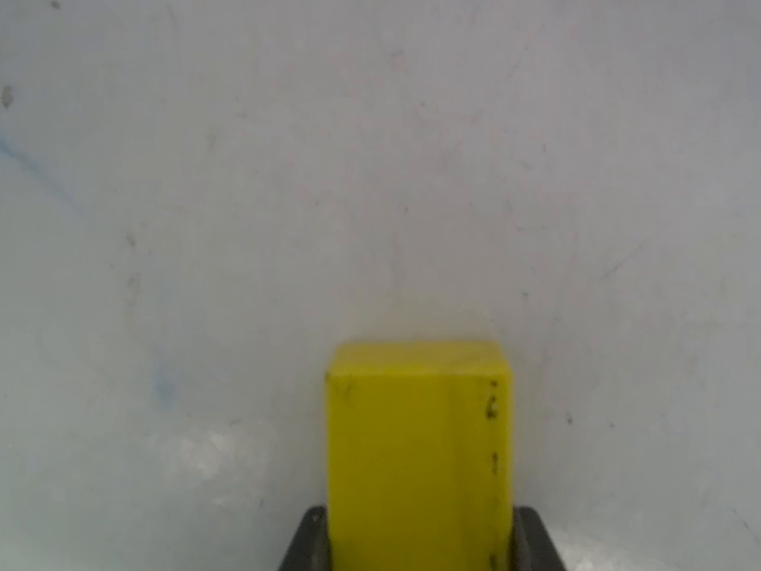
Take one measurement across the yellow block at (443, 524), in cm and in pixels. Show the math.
Physical span ≈ 2.7 cm
Edges: (329, 525), (511, 524)
Span in pixels = √((511 − 329)² + (525 − 524)²) = 182 px
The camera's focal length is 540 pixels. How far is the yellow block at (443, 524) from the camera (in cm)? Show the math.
Depth = focal length × physical span / span in pixels = 540 × 2.7 / 182 = 8.0 cm
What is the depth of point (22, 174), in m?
0.087
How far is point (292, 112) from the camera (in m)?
0.087
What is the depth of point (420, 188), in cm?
8.9
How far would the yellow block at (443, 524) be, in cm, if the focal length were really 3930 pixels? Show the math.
Depth = focal length × physical span / span in pixels = 3930 × 2.7 / 182 = 58.3 cm
